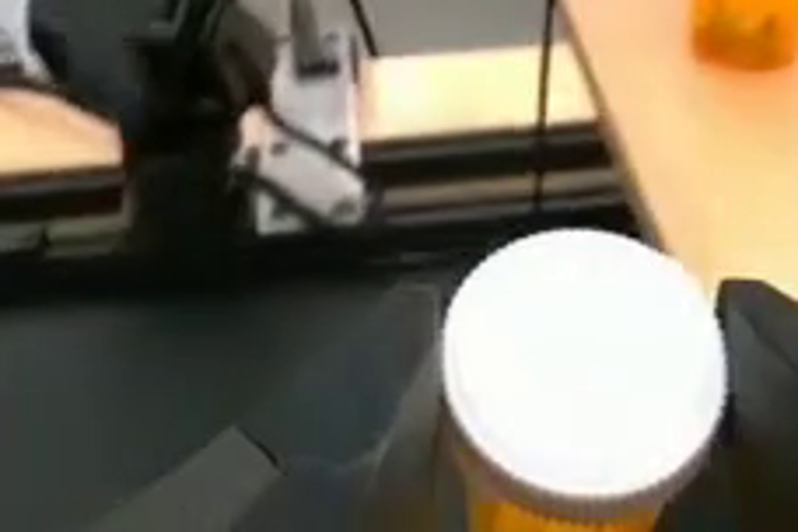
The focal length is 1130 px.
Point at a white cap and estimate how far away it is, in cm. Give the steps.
Pixel: (586, 376)
Endpoints: (584, 232), (584, 519)
Size in the image = 519 - 232 = 287 px
Actual size ~ 2.7 cm
Depth = focal length * actual size / size in the image = 1130 * 2.7 / 287 = 10.6 cm
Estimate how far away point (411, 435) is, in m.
0.08
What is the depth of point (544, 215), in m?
0.53
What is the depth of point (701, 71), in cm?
38.6
